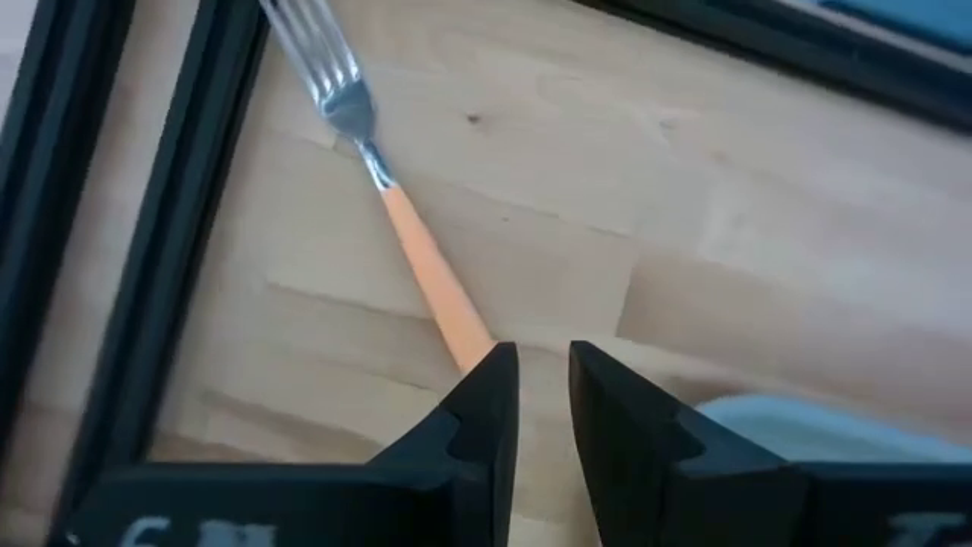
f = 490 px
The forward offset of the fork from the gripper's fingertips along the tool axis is 0.142 metres.
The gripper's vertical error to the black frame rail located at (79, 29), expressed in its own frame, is 0.081 metres up.
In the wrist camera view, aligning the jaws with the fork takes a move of 0.091 metres to the left and 0.086 metres up.
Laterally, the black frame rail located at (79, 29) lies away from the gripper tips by 0.170 metres to the left.
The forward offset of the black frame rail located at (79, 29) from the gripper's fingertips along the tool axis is 0.113 metres.
